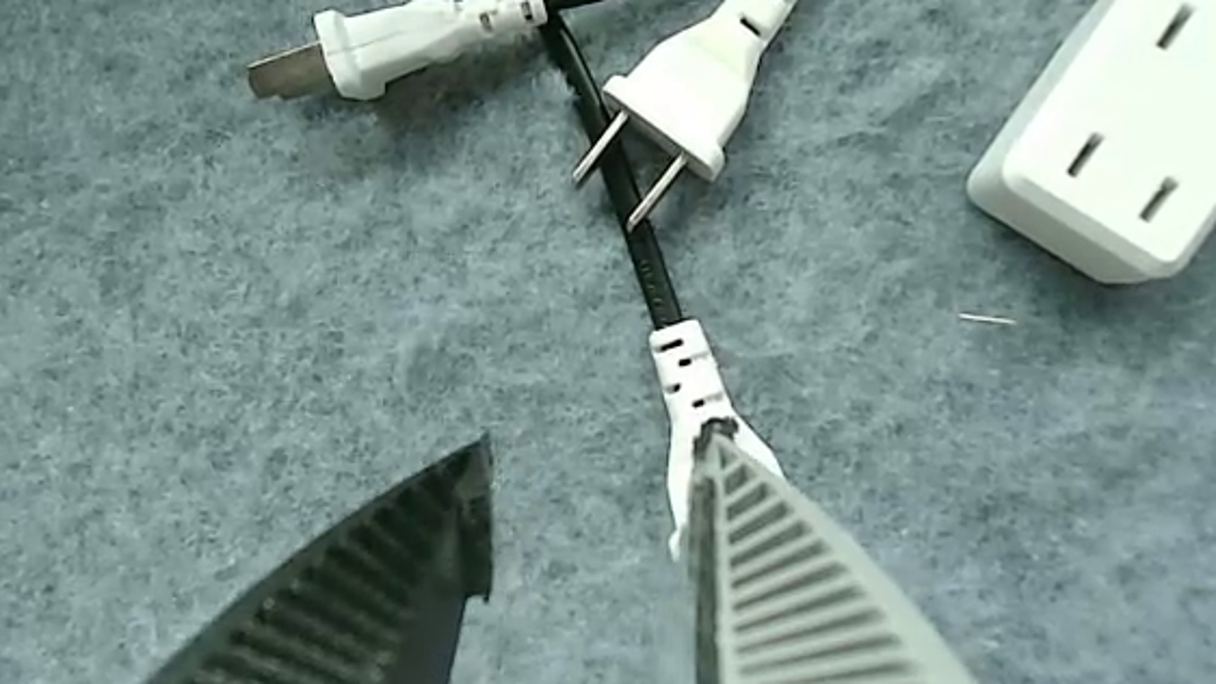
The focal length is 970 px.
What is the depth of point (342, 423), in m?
0.19
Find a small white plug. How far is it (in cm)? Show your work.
Position in the image: (362, 50)
Edge pixels: (250, 69), (522, 30)
Size in the image = √((522 - 250)² + (69 - 30)²) = 275 px
Actual size ≈ 4.8 cm
Depth = focal length × actual size / size in the image = 970 × 4.8 / 275 = 16.9 cm
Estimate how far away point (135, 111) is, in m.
0.20
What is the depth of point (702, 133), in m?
0.16
